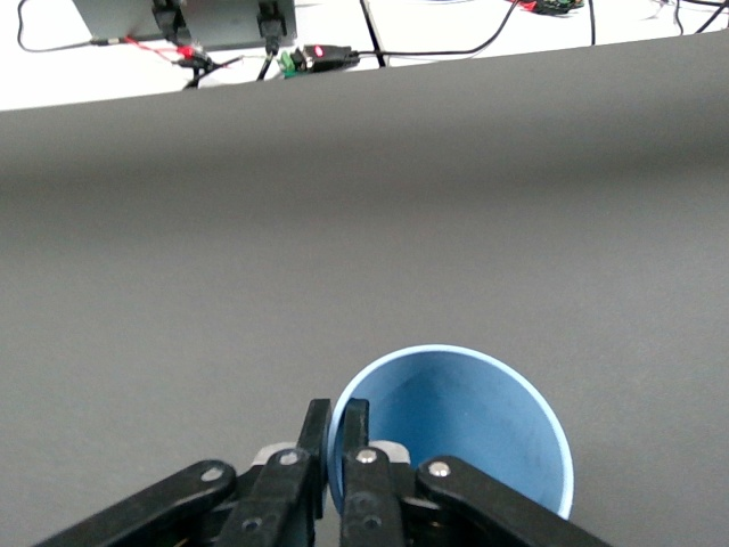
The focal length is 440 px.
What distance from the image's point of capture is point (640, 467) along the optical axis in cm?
27.0

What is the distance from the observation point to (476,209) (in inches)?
14.82

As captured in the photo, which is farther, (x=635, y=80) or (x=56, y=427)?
(x=635, y=80)

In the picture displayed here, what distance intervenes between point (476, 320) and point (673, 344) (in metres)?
0.140

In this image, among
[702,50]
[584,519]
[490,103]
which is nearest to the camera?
[584,519]

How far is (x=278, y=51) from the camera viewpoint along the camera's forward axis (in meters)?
0.480

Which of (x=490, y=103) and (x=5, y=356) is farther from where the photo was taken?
(x=490, y=103)

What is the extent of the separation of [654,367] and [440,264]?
16.5 centimetres

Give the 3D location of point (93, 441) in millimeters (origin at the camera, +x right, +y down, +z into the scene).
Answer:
(-175, 104, 280)

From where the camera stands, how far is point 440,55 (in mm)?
495

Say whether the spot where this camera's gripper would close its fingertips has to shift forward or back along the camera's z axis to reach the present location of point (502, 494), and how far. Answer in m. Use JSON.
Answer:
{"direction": "back", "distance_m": 0.063}

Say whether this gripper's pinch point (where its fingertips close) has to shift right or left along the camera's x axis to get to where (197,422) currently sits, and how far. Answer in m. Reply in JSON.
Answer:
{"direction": "left", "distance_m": 0.101}

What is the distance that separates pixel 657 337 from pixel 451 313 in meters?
0.148

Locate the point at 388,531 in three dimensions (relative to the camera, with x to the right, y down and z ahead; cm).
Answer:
(0.4, 4.8, 8.4)

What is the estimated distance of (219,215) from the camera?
374mm

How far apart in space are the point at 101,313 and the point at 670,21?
68.3 centimetres

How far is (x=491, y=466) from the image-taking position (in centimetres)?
17.8

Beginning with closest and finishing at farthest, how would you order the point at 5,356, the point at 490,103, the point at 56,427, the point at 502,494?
the point at 502,494 → the point at 56,427 → the point at 5,356 → the point at 490,103

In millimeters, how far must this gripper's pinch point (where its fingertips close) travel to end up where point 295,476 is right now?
56

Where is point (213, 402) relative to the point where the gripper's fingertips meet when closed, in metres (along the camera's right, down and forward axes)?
(-0.092, 0.021, 0.128)

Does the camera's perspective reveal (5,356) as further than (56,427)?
Yes

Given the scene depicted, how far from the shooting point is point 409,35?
0.512 metres

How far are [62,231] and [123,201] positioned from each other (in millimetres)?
54

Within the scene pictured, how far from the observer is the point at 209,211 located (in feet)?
1.235

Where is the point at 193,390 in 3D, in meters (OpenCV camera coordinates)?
(-0.118, 0.076, 0.297)

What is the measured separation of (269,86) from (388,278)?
0.261 m

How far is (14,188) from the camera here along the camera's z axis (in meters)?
0.391
